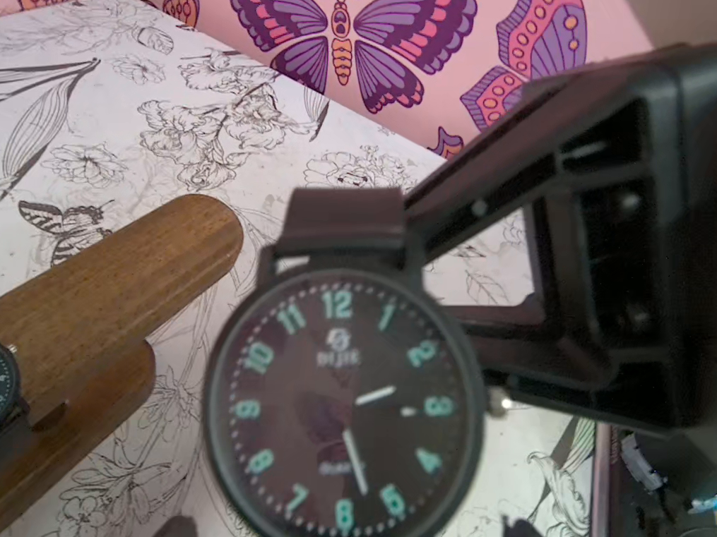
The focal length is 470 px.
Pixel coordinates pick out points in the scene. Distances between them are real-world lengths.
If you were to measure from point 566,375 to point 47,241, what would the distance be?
36.6 cm

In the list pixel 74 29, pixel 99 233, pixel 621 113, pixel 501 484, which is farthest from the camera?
pixel 74 29

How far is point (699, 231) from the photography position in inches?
3.29

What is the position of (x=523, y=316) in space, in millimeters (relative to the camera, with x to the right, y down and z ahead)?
(42, 12, 122)

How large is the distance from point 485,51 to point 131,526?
0.531m

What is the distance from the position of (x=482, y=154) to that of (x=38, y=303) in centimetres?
20.6

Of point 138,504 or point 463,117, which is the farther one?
point 463,117

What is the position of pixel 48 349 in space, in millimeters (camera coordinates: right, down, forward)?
(-133, 33, 202)

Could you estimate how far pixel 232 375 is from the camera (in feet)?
0.216

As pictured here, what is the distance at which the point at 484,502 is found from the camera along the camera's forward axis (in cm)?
30.3

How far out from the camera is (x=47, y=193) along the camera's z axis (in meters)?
0.373

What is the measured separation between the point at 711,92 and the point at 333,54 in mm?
595

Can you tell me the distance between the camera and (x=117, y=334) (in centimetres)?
22.1

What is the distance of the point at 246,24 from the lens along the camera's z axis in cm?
64.9

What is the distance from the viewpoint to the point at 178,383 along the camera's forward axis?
0.298 meters

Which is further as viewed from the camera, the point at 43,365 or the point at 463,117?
the point at 463,117

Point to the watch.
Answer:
(344, 418)

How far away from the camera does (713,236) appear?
8.4 cm
